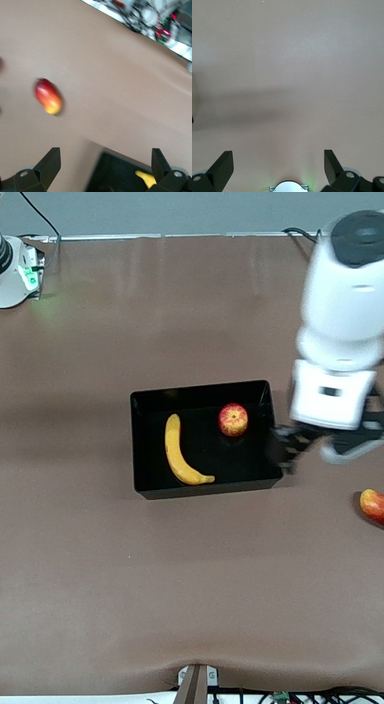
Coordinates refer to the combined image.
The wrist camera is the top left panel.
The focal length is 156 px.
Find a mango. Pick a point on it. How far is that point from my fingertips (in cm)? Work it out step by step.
Where the fingertips would meet: pixel (106, 156), depth ≈ 16.4 cm
Mango: pixel (48, 96), depth ≈ 48.6 cm
Forward = object depth - fingertip depth = 48.6 - 16.4 = 32.2 cm
Right of the fingertips ≈ -19.9 cm
Down from the fingertips ≈ -6.7 cm
Distance = sqrt(forward^2 + right^2 + down^2) = sqrt(32.2^2 + (-19.9)^2 + (-6.7)^2) = 38.4 cm
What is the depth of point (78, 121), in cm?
53.2
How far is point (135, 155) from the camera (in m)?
0.53
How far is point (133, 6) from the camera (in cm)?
53.7
